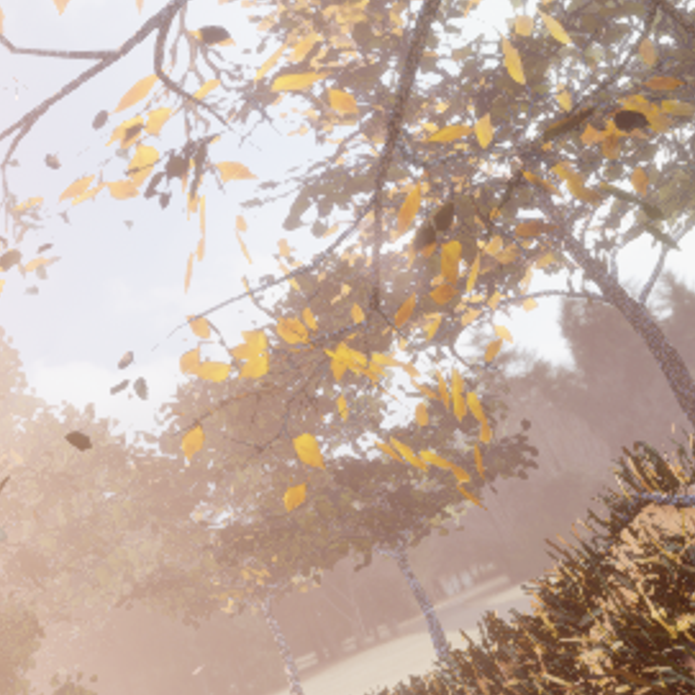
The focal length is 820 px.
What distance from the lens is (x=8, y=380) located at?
46.0m

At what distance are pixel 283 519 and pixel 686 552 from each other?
26.1 metres

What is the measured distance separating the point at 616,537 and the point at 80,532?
32.9 meters

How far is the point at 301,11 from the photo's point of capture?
35382mm

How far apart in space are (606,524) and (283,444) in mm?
27313

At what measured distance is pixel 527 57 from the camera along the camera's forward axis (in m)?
32.1

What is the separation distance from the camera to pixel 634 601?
1431cm

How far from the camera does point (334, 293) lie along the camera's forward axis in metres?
38.3

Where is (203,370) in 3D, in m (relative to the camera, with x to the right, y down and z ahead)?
(-2.89, 0.39, 15.73)

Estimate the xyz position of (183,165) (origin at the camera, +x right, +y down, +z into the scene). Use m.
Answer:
(-3.09, -3.39, 14.54)

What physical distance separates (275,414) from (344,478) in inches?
221

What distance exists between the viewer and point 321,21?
3684 cm

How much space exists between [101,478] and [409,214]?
132 ft

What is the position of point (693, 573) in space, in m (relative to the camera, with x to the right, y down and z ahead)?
(4.54, 2.99, 12.96)

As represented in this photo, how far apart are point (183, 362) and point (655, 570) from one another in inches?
328

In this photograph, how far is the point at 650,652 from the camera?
11.6m

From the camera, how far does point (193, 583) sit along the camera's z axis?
47.2m

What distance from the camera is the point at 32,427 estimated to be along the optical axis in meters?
50.2
